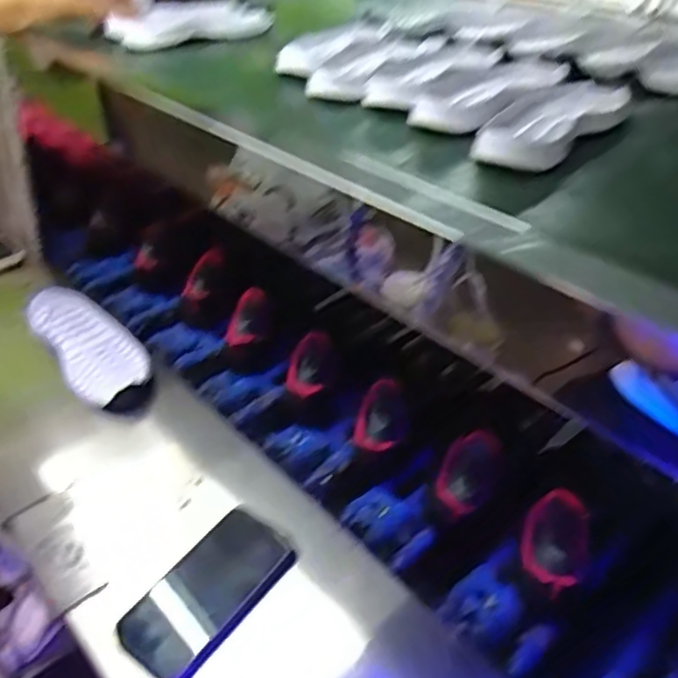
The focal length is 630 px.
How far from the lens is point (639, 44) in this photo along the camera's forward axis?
0.742m

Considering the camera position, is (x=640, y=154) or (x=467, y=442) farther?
(x=467, y=442)

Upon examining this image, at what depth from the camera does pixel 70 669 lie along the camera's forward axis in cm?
59.9

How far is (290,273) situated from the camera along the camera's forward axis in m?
0.861

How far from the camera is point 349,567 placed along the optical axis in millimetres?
623

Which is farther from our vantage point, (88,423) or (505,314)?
(88,423)

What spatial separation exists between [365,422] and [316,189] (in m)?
0.529

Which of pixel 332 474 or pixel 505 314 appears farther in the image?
pixel 505 314

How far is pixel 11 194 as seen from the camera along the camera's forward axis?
1146mm

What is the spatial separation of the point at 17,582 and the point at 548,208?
58.9 cm

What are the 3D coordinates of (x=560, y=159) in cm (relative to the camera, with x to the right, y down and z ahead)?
(18.0, -14.6, 51.4)

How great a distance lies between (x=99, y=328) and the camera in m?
0.926

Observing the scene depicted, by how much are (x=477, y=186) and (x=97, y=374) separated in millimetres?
555

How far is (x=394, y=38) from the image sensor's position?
32.06 inches

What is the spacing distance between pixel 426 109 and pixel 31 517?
56.9 cm

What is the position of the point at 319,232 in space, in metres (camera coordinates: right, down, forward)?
(-0.034, -0.186, 1.103)

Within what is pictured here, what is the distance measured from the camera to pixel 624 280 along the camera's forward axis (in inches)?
15.66

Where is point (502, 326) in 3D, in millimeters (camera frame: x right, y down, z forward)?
(262, -20, 1014)

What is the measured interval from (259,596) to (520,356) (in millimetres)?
590

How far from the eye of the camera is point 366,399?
739 mm

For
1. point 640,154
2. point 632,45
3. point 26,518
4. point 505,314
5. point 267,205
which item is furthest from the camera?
point 267,205

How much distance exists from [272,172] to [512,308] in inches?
18.71

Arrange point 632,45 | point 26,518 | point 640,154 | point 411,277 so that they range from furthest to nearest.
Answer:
1. point 411,277
2. point 632,45
3. point 26,518
4. point 640,154
